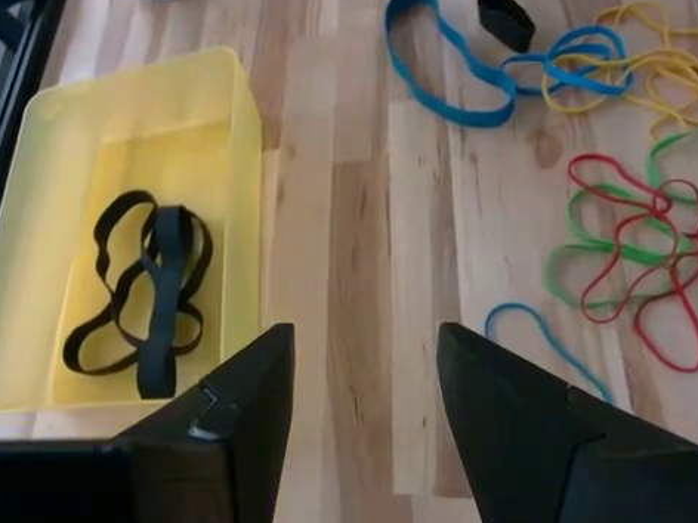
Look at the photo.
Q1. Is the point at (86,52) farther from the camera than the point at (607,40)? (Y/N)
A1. Y.

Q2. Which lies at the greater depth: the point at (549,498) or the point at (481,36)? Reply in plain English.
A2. The point at (481,36) is the farther one.

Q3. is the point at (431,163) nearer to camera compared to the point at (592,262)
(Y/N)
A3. N.

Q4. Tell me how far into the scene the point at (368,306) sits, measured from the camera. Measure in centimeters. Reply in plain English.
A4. It's 32.4 centimeters away.

